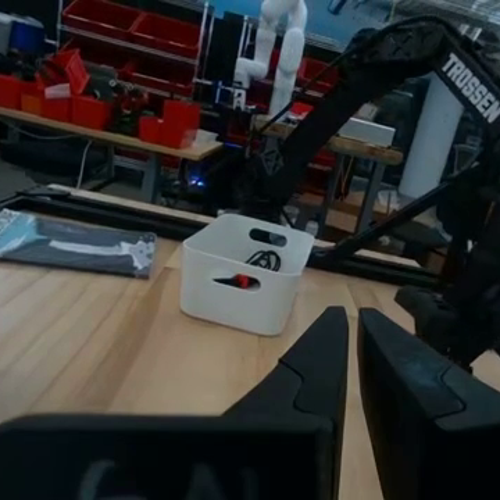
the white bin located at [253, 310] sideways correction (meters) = left: 0.085
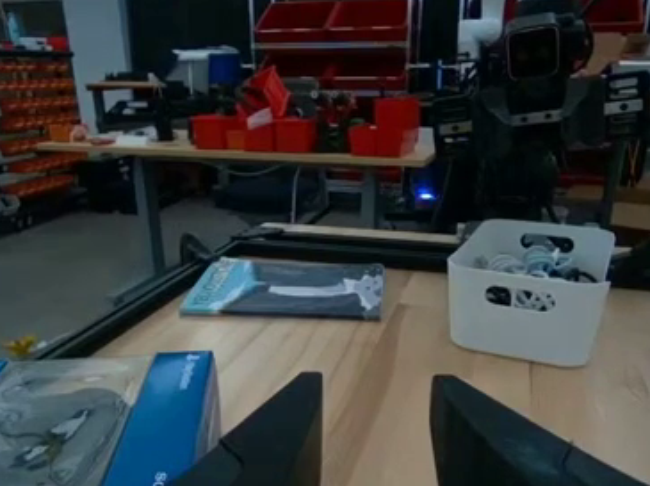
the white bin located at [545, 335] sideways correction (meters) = right: 0.170
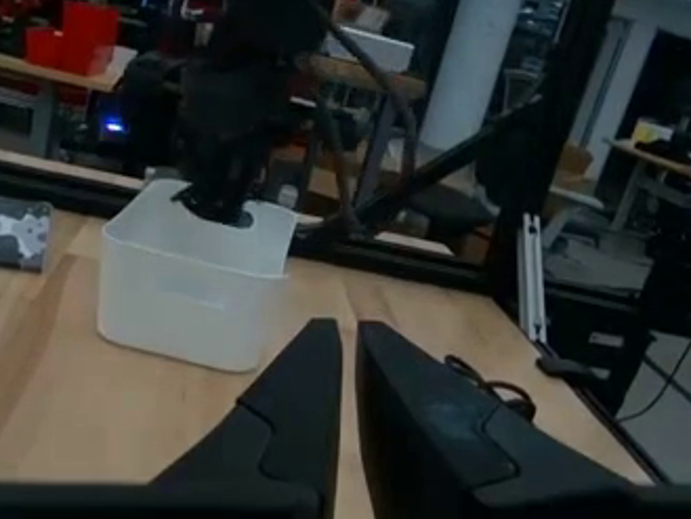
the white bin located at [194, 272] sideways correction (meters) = left: 0.084
